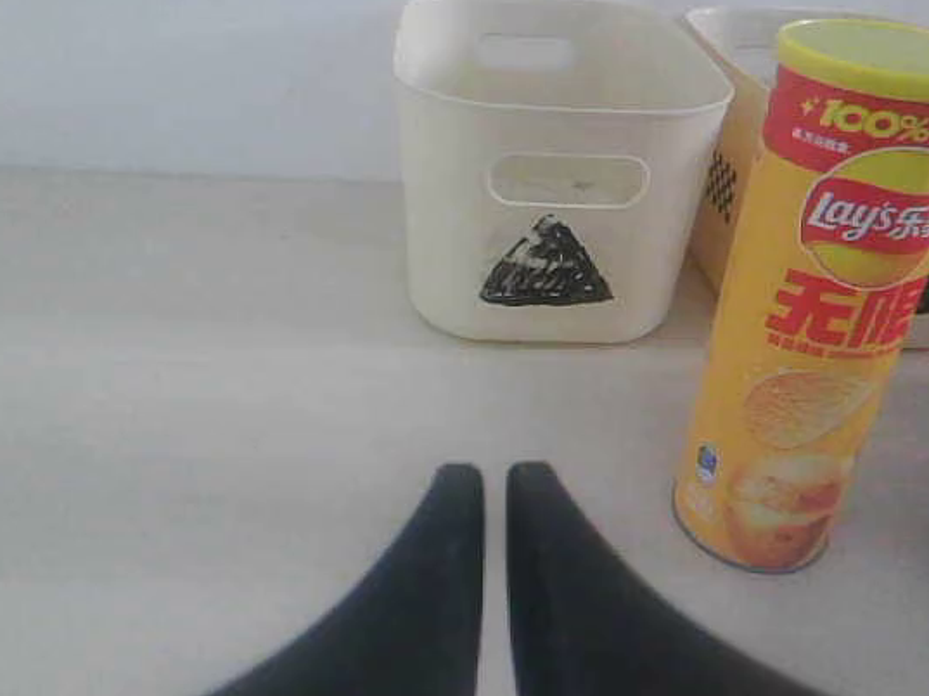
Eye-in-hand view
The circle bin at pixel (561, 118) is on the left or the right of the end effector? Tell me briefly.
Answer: For the circle bin at pixel (561, 118), it's right.
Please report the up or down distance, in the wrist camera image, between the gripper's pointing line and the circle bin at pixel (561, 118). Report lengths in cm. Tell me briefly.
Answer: 2.5 cm up.
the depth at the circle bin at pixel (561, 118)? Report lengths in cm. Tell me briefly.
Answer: Somewhere near 38.5 cm.
